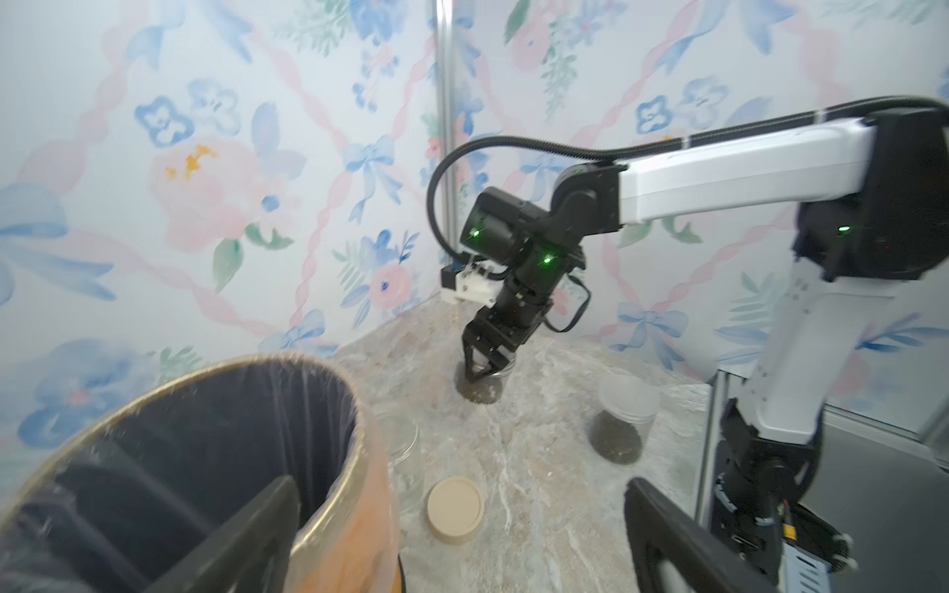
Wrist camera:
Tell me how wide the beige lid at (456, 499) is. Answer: 3.0in
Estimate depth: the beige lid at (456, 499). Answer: 18.4in
